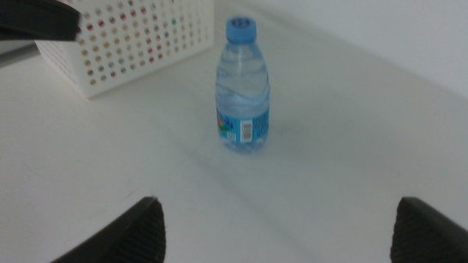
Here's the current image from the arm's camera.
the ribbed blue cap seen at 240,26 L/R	Left.
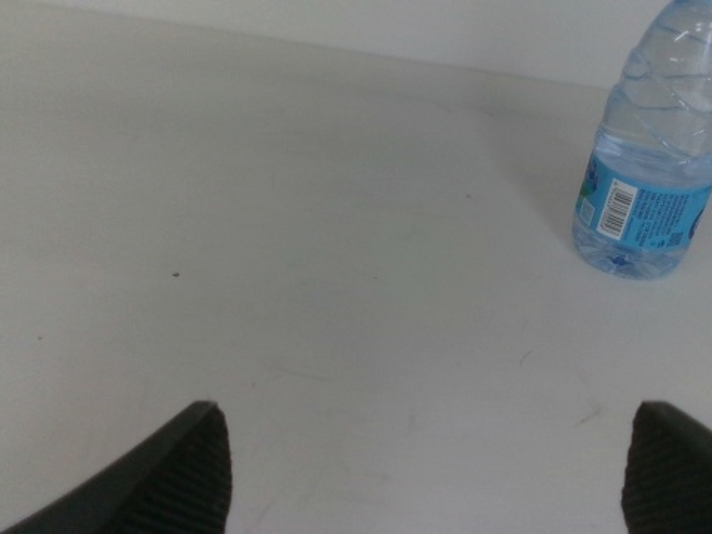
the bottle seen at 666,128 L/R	Right.
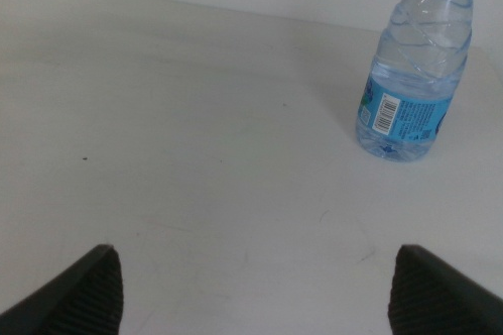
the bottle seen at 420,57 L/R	Right.
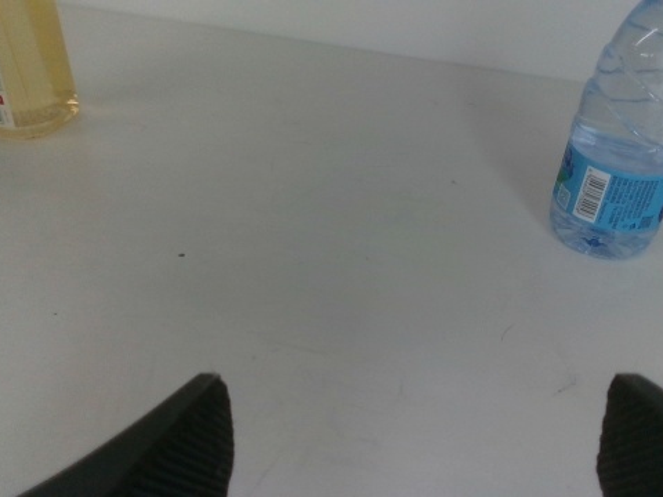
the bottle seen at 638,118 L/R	Right.
